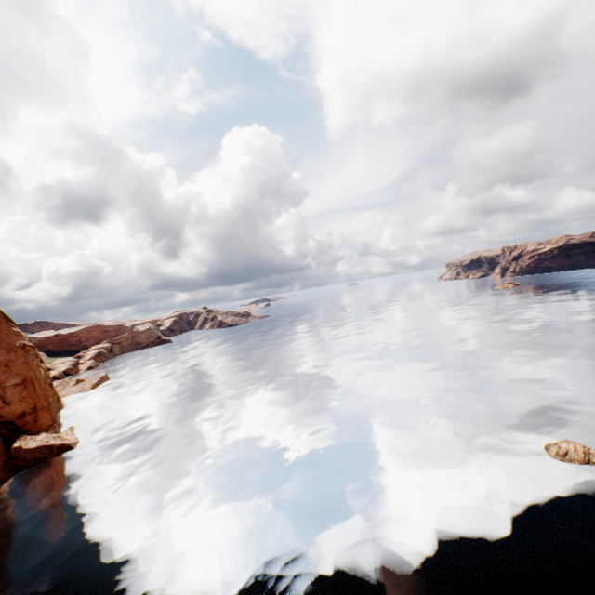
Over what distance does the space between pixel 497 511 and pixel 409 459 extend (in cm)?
644

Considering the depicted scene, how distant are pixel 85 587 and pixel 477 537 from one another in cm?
2157

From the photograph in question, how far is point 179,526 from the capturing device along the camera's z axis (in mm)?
19812

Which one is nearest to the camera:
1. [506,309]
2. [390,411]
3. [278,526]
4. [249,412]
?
[278,526]

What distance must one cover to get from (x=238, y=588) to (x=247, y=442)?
14518 mm

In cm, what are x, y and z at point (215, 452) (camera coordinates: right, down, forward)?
(-789, 1484, 2852)

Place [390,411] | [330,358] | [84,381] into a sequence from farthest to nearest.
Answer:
[84,381], [330,358], [390,411]

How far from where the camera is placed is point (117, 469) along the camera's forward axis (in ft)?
93.1

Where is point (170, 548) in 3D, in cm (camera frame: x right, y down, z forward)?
(-773, 1532, 1812)

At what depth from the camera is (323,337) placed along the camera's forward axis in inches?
2933

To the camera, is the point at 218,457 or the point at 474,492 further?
the point at 218,457

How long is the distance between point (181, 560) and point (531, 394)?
32.6 m

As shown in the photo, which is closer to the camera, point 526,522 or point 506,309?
point 526,522

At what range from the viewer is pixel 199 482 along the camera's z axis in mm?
24312

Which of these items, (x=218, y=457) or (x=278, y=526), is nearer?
(x=278, y=526)

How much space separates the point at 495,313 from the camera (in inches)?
2697

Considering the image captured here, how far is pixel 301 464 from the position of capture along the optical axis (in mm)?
24391

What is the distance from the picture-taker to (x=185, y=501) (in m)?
22.2

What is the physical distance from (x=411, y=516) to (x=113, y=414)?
143ft

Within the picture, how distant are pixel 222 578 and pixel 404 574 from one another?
9.35 metres

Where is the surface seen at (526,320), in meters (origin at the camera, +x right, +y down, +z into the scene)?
(44.65, 4.44, 57.97)

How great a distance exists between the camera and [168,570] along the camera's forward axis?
1670 cm

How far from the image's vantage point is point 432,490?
19297mm
